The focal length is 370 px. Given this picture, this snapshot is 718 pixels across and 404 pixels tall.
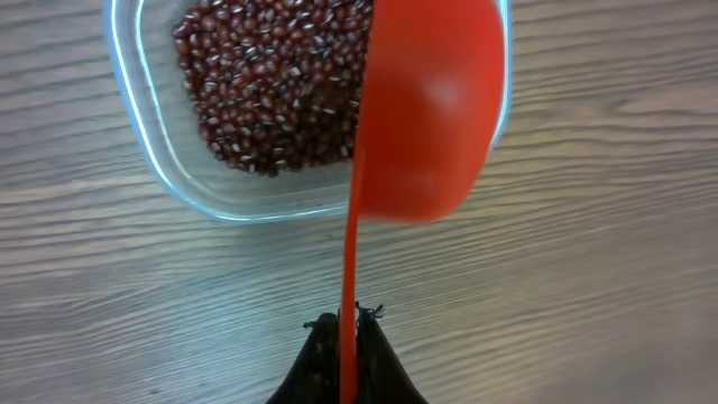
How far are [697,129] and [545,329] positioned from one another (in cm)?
20.4

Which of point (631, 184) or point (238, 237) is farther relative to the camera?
point (631, 184)

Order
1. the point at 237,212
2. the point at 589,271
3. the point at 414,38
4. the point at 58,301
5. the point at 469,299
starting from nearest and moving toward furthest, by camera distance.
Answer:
the point at 414,38 < the point at 237,212 < the point at 58,301 < the point at 469,299 < the point at 589,271

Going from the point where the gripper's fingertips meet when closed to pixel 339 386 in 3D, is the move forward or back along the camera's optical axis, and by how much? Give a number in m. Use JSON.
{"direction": "back", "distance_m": 0.032}

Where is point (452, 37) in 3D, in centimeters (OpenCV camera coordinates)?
(2.6, -4.3, 9.7)

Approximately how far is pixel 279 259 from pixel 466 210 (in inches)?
5.36

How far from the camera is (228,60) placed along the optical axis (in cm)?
17.8

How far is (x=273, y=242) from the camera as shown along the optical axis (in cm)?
23.9

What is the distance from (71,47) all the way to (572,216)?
13.66 inches

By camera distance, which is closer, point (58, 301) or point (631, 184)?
point (58, 301)

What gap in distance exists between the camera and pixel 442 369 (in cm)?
30.2

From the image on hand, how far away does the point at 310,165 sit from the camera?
0.631 feet

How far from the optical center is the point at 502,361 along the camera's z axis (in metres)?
0.316

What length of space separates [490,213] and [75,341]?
0.956 ft

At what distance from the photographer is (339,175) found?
0.229 m

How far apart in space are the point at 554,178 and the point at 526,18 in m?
0.116

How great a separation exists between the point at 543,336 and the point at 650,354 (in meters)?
0.136

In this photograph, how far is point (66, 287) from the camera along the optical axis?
0.217 m

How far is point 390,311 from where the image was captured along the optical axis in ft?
0.901

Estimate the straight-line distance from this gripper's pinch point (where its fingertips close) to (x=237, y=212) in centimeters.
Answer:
8.6

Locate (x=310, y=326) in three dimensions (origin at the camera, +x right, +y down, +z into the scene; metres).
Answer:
(-0.033, 0.091, 0.262)

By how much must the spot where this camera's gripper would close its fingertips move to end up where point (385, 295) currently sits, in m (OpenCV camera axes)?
(0.022, 0.036, 0.175)

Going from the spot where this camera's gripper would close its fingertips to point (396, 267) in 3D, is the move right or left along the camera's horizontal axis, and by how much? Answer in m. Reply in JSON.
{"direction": "right", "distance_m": 0.030}

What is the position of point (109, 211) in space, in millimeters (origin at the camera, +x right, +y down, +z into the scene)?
(-144, 7, 211)

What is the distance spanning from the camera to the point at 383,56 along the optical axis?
0.096m

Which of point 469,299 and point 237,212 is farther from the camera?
point 469,299

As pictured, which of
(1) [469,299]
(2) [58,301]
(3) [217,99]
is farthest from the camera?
(1) [469,299]
